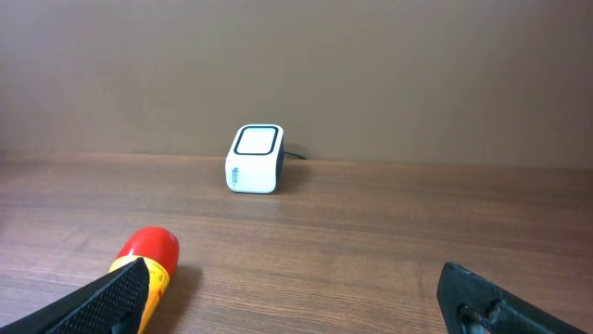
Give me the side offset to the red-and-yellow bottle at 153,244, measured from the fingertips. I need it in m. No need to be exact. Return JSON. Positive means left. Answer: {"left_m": 0.15}
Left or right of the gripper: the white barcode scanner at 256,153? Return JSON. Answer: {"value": "left"}
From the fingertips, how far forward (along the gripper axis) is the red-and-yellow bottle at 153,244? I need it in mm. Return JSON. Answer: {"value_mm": 182}
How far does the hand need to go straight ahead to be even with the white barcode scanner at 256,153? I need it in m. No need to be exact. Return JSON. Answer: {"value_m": 0.41}
